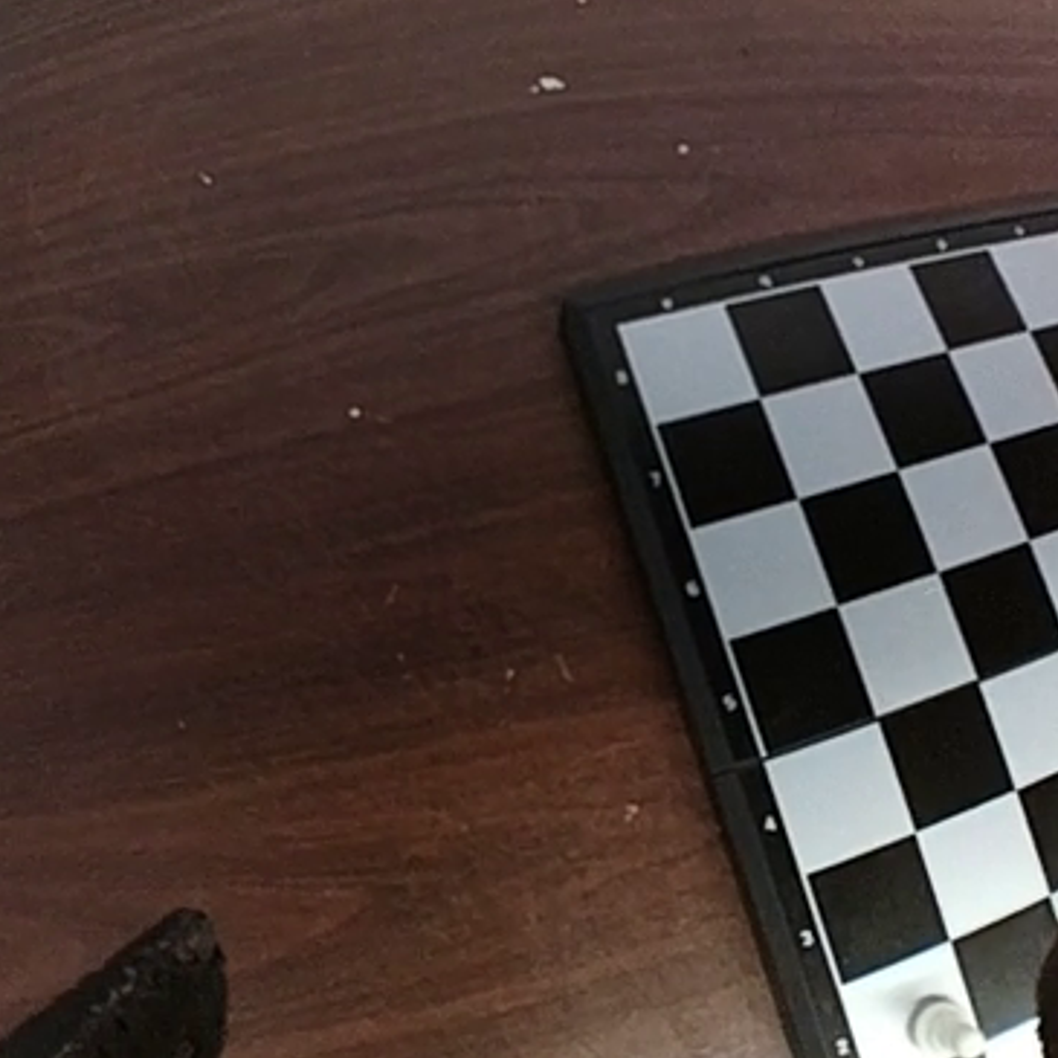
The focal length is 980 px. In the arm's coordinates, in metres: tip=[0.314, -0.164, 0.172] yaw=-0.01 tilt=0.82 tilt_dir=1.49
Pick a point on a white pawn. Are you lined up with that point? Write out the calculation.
White pawn: at (943, 1030)
Going straight down, the gripper lands at: (592, 909)
Gap right in the image ≈ 0.090 m
Gap up in the image ≈ -0.036 m
Image right, in the arm's axes = (cos(yaw), sin(yaw)) = (cos(-0.01), sin(-0.01)) = (1.000, -0.010)
Image up, in the arm's axes = (-sin(yaw), cos(yaw)) = (0.010, 1.000)
Move = gap right * image right + gap up * image up = 0.090 * (1.000, -0.010) + (-0.036) * (0.010, 1.000) = (0.090, -0.037) m
Target = tip + move = (0.314, -0.164) + (0.090, -0.037) = (0.404, -0.201) m
Distance to move = sqrt(0.090^2 + (-0.037)^2) = 0.097 m
Lined up (within 0.02 m)? 0.097 >= 0.02, so no
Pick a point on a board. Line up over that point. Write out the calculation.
Board: at (1015, 514)
Going straight down, the gripper lands at: (592, 909)
Gap right in the image ≈ 0.122 m
Gap up in the image ≈ 0.106 m
Image right, in the arm's axes = (cos(yaw), sin(yaw)) = (cos(-0.01), sin(-0.01)) = (1.000, -0.010)
Image up, in the arm's axes = (-sin(yaw), cos(yaw)) = (0.010, 1.000)
Move = gap right * image right + gap up * image up = 0.122 * (1.000, -0.010) + 0.106 * (0.010, 1.000) = (0.123, 0.105) m
Target = tip + move = (0.314, -0.164) + (0.123, 0.105) = (0.437, -0.059) m
Distance to move = sqrt(0.123^2 + 0.105^2) = 0.162 m
Lined up before moving (within 0.02 m)? 0.162 >= 0.02, so no
